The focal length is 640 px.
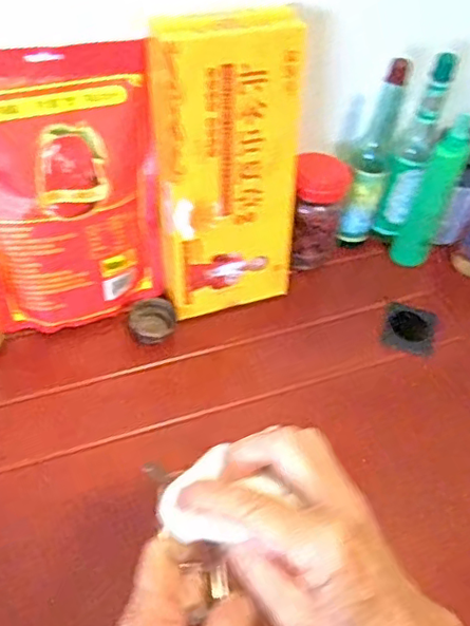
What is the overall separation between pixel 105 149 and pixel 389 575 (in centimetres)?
45.2

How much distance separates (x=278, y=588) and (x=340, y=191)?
19.95 inches

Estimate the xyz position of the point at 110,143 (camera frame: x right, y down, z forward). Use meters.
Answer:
(-0.118, -0.162, 0.600)

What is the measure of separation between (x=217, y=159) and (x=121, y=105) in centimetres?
10.2

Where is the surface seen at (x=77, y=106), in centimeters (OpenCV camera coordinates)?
(-14.2, -18.7, 56.9)

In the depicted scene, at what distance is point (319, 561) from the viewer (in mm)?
290

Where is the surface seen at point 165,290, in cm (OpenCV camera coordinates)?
(-7.8, -2.5, 71.3)

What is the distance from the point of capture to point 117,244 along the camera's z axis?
65.4 centimetres

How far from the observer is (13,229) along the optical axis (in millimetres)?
602

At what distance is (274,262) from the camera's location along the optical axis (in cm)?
70.9

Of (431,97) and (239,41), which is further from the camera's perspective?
(431,97)

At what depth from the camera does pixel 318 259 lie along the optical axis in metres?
0.765

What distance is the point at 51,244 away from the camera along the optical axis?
61.1 cm

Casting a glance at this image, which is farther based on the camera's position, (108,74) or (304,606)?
(108,74)

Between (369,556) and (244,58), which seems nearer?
(369,556)

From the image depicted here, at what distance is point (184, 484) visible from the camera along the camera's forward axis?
32.4 cm

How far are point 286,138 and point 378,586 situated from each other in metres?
0.441

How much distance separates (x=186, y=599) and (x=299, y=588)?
65mm

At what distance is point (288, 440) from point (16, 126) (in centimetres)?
39.0

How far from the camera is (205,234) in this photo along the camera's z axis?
2.125ft

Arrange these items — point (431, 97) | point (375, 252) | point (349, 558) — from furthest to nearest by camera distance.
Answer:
point (375, 252) → point (431, 97) → point (349, 558)

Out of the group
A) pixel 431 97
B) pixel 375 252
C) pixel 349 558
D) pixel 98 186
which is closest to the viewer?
pixel 349 558

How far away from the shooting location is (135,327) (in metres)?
0.676
